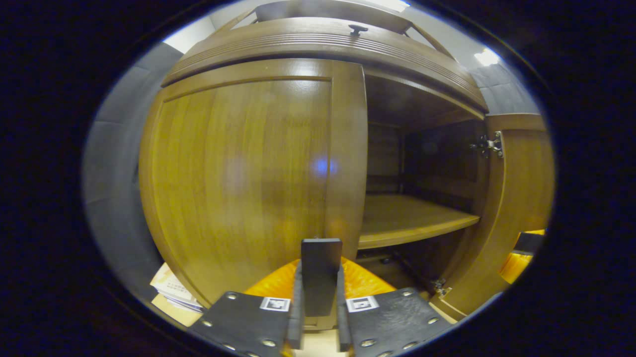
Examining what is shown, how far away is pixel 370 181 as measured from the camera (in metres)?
0.542

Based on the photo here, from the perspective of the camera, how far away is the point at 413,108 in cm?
24.5

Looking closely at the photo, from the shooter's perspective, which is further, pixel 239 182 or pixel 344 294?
pixel 239 182

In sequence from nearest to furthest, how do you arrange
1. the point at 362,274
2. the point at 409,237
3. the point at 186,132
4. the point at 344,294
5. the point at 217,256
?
the point at 344,294, the point at 362,274, the point at 186,132, the point at 217,256, the point at 409,237

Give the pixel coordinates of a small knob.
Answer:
(357, 29)

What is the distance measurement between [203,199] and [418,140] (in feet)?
1.866

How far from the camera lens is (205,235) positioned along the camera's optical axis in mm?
139

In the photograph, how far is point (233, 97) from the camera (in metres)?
0.126

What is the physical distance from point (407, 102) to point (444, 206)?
0.291 m

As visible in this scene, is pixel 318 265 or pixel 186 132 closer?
pixel 318 265

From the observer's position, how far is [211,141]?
0.129 meters

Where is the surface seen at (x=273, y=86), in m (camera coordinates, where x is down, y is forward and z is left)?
(-0.109, 0.131, 0.044)

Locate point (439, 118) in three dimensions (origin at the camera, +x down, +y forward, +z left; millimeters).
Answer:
(-162, 255, -279)

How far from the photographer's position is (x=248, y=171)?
0.138 m

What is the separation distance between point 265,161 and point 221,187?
0.054 m

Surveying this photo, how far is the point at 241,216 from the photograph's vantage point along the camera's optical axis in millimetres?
141

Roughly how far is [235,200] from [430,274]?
0.523 m

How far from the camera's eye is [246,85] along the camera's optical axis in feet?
0.415
